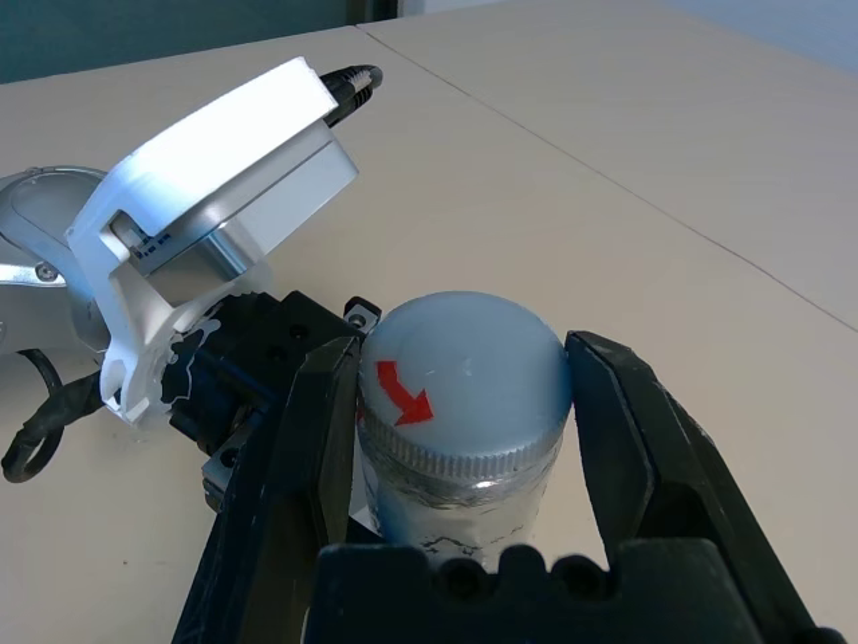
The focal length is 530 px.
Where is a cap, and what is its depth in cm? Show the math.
Position in the image: (465, 379)
Edges: (361, 385), (570, 385)
Size in pixels = 570 - 361 = 209 px
Real size ≈ 4.9 cm
Distance = focal length · real size / size in pixels = 530 · 4.9 / 209 = 12.4 cm
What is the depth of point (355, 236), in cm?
42.6
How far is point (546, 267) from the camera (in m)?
0.421
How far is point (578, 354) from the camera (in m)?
0.124
